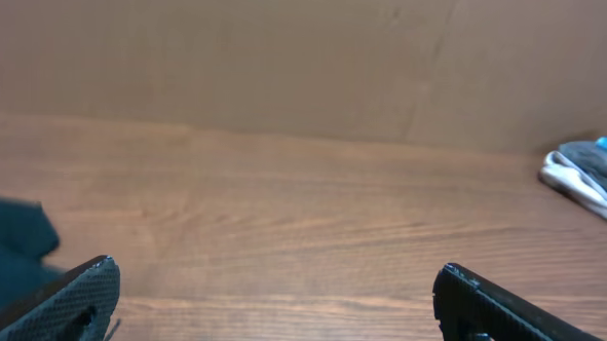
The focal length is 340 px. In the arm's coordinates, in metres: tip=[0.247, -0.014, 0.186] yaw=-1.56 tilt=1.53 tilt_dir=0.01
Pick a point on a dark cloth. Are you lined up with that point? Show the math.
Dark cloth: at (1, 273)
Going straight down, the gripper lands: below the picture
Error right in the picture ≈ -0.179 m
Error up in the picture ≈ 0.100 m
Picture right, in the arm's axes = (cos(yaw), sin(yaw)) = (cos(-1.56), sin(-1.56)) = (0.011, -1.000)
Picture up, in the arm's axes = (-sin(yaw), cos(yaw)) = (1.000, 0.011)
Move = error right * picture right + error up * picture up = -0.179 * (0.011, -1.000) + 0.100 * (1.000, 0.011) = (0.098, 0.180) m
Target = tip + move = (0.247, -0.014) + (0.098, 0.180) = (0.345, 0.166) m
Length of the move = sqrt(0.098^2 + 0.180^2) = 0.205 m
Lined up (within 0.02 m)? 0.205 >= 0.02, so no
